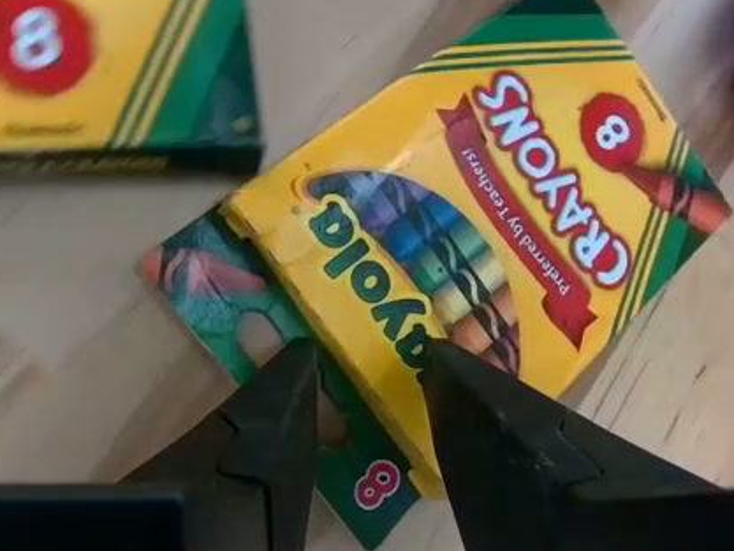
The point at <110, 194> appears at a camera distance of 0.089 metres.
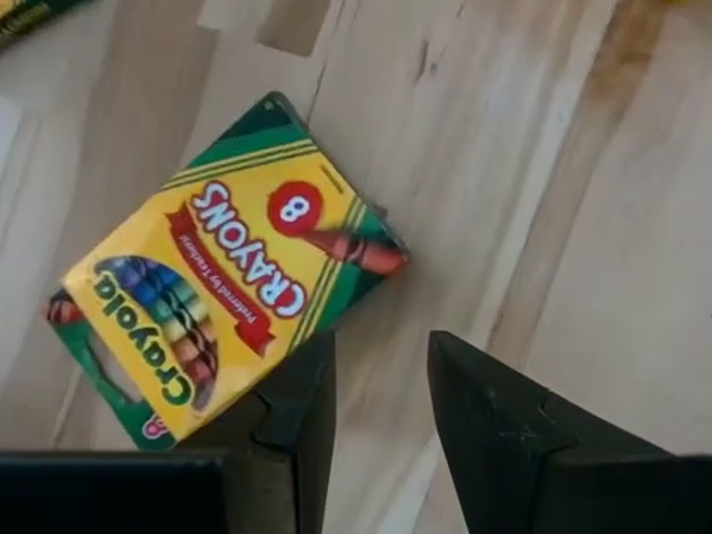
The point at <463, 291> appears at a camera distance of 0.158 metres.
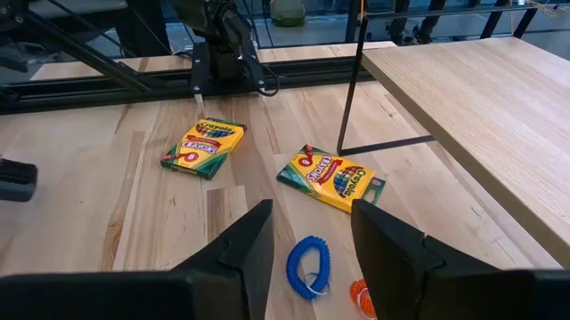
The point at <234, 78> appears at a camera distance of 0.506 metres.
